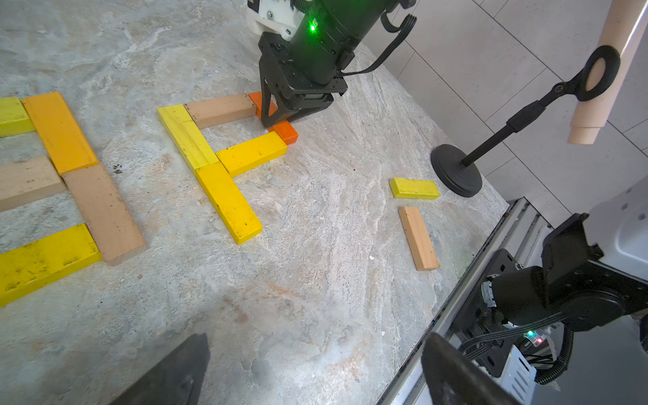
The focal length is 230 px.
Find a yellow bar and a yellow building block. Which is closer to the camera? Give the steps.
Yellow bar: at (199, 155), depth ≈ 25.4 cm
Yellow building block: at (257, 151), depth ≈ 28.5 cm
Compare the depths: 25.4 < 28.5
Closer to the camera: yellow bar
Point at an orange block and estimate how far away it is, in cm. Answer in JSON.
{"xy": [284, 130], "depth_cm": 31.9}
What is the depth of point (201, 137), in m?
0.27
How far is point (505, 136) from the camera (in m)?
0.39
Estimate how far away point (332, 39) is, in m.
0.22
